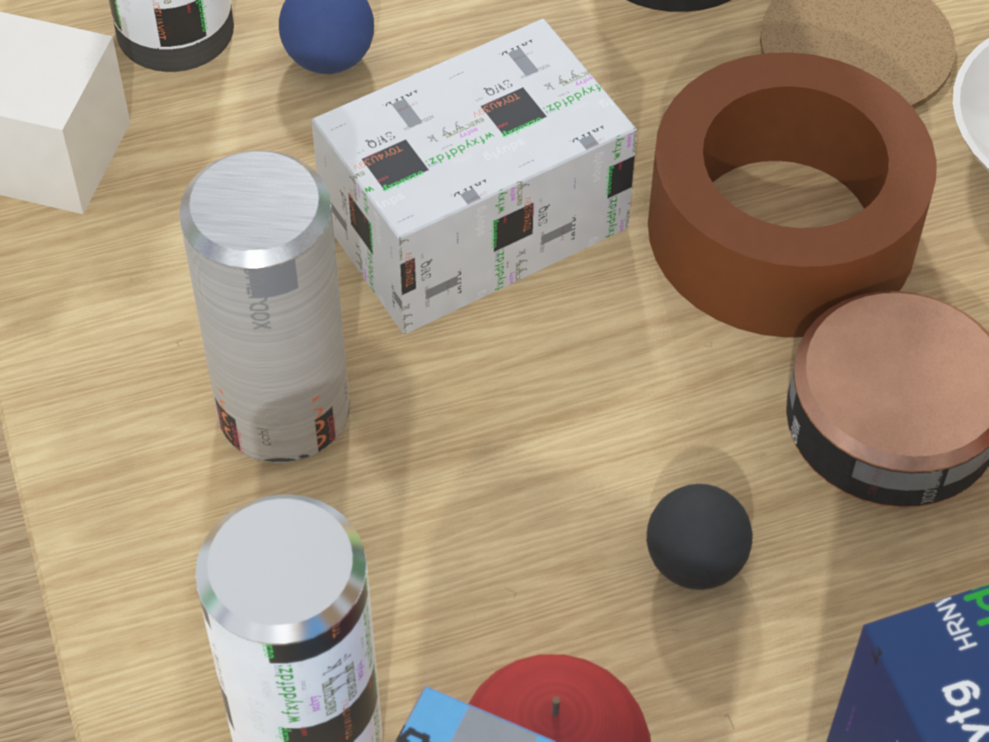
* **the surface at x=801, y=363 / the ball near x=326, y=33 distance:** 26.0cm.
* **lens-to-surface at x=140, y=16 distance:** 91.5cm.
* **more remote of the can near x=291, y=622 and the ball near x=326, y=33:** The ball.
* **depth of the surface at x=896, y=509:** 81.2cm.
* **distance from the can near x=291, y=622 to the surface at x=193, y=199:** 17.2cm.
